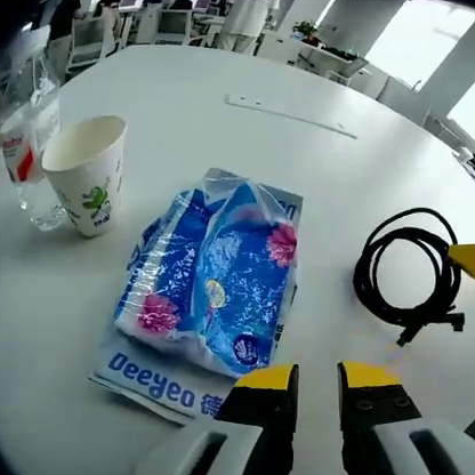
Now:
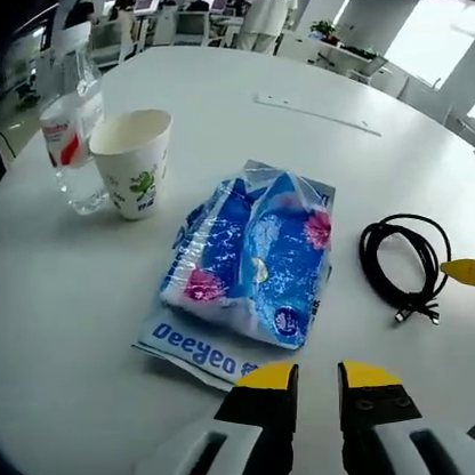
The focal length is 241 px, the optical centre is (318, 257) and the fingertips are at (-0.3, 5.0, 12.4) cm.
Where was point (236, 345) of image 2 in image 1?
[195, 375]
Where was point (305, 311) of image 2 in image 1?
[267, 336]
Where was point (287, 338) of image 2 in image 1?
[247, 368]
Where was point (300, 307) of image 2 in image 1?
[262, 333]
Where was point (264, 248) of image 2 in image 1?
[221, 268]
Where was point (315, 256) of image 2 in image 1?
[279, 274]
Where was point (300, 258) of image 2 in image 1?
[262, 278]
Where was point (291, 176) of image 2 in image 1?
[252, 186]
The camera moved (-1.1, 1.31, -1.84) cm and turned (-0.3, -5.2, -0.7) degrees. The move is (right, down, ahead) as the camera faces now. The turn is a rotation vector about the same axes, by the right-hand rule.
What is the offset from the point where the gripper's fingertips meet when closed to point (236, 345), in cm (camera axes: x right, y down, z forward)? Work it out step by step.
Same point in image 1: (195, 375)
Lens distortion: too large to triangulate
Depth by eye ≈ 14.8 cm
Right of the camera ≈ -5.5 cm
Down from the camera ≈ 5.9 cm
Offset = (right, down, depth) - fingertips = (-5.5, 5.9, 14.8) - (-0.3, 5.0, 12.4) = (-5.2, 0.9, 2.4) cm
If I closed now, would that point be between the fingertips? no
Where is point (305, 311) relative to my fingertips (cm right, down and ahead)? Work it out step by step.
Same point in image 1: (267, 336)
Lens distortion: too large to triangulate
Depth by eye ≈ 18.0 cm
Right of the camera = (x - centre x) · depth / focal length = (305 - 318) · 18.0 / 241 = -1.0 cm
Down from the camera = (y - centre y) · depth / focal length = (311 - 257) · 18.0 / 241 = 4.0 cm
Offset = (right, down, depth) - fingertips = (-1.0, 4.0, 18.0) - (-0.3, 5.0, 12.4) = (-0.7, -1.0, 5.6) cm
If I closed now, would that point be between the fingertips? no
